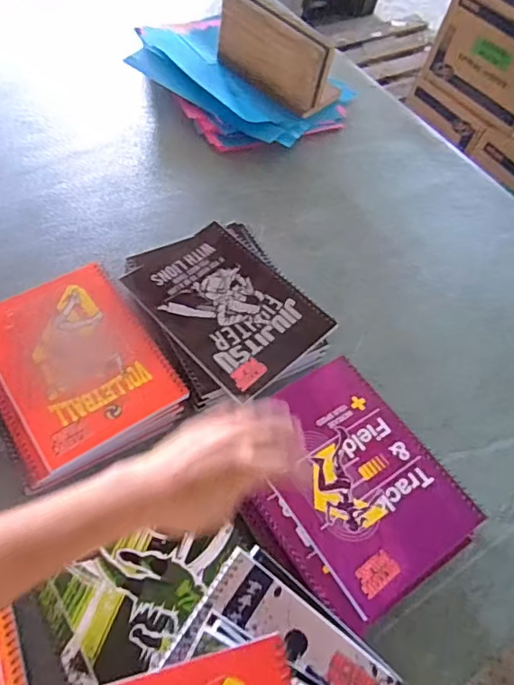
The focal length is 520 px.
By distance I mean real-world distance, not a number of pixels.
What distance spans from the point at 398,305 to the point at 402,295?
18 millimetres

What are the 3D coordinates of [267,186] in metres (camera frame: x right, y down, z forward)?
(0.013, -0.221, 0.733)

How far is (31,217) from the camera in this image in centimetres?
66.2

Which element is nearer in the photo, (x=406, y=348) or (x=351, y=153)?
(x=406, y=348)

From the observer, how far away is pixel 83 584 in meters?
0.41

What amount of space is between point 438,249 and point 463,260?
3.8cm

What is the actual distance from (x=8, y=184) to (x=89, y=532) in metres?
0.56

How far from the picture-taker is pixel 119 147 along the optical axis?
762 millimetres

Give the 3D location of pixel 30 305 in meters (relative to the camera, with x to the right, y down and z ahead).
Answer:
(-0.243, -0.039, 0.539)

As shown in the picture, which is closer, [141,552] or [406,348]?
[141,552]

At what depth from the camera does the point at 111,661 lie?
38.7 centimetres

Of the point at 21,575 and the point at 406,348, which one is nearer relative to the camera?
the point at 21,575

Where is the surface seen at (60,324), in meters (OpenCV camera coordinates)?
(-0.207, -0.019, 0.532)

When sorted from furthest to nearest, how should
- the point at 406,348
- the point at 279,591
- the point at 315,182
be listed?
the point at 315,182, the point at 406,348, the point at 279,591

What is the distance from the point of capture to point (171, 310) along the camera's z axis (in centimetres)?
55.5

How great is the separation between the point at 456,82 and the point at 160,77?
4.565 ft

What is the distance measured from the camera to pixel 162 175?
0.73 metres

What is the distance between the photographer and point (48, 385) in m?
0.49

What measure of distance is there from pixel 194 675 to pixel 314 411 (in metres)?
0.25

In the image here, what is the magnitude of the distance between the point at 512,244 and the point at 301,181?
31.5 centimetres

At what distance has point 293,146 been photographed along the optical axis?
2.583ft

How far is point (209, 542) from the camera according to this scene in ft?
1.45

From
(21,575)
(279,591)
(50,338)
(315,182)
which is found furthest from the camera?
(315,182)
